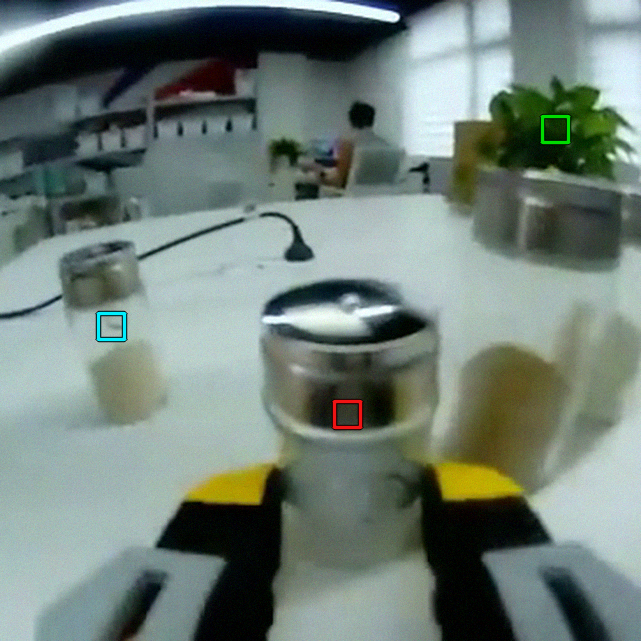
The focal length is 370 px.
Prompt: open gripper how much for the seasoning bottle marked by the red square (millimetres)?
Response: About 36 mm, judging by the image.

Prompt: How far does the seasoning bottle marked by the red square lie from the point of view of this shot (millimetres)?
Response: About 72 mm.

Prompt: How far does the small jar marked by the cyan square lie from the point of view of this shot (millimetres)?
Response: The camera is 146 mm from the small jar marked by the cyan square.

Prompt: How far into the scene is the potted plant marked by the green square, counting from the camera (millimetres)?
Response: It's roughly 658 mm from the lens.

